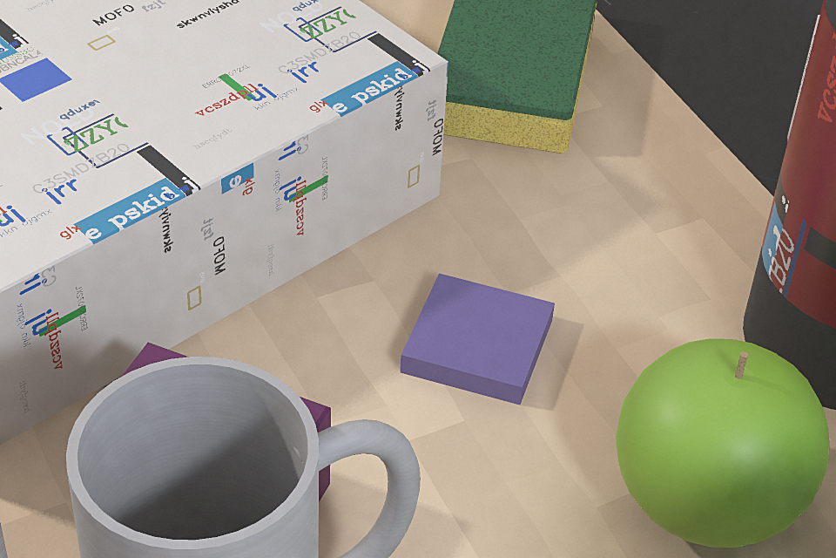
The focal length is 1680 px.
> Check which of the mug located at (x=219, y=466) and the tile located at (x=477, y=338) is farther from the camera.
the tile
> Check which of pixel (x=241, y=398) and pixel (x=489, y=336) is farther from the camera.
pixel (x=489, y=336)
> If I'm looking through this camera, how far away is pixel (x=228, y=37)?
65.5 cm
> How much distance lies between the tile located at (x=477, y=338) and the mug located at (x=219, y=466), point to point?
14.8 cm
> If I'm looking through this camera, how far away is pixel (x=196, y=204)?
59.3 cm
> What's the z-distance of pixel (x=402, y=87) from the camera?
64.0 cm
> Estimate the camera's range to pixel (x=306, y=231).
64.8 cm
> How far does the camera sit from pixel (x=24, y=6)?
66.3 cm
